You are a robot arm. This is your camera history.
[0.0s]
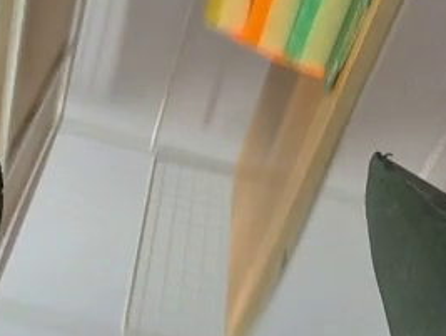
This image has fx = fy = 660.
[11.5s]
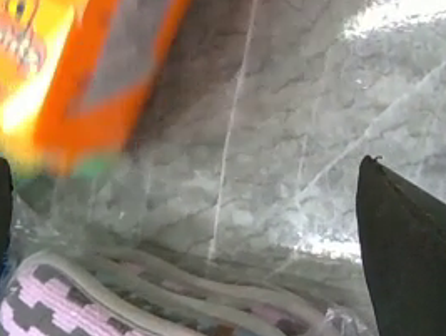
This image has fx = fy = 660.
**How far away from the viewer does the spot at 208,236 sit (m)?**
0.271

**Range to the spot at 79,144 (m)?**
0.221

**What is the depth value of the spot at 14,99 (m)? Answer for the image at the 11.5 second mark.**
0.200

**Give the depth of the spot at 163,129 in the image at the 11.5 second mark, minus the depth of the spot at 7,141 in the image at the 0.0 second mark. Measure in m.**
-0.061

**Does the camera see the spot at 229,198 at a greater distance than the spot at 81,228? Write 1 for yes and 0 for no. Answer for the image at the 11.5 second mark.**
0

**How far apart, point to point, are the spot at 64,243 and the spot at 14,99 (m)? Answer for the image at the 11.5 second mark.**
0.146

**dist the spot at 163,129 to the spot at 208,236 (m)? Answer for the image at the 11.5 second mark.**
0.048

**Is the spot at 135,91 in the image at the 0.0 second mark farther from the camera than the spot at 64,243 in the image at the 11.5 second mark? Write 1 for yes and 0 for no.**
1

